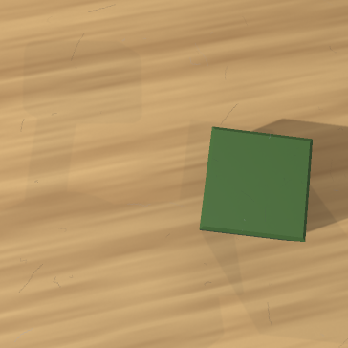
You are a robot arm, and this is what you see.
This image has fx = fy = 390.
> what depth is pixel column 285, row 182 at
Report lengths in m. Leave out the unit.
0.134
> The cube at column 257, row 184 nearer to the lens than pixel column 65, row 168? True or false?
True.
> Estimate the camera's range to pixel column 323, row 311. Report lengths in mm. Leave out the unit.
161
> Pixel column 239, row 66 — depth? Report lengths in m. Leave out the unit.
0.180
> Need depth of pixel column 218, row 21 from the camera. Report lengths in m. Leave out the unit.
0.184
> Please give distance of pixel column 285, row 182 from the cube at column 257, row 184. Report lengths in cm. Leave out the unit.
1.0
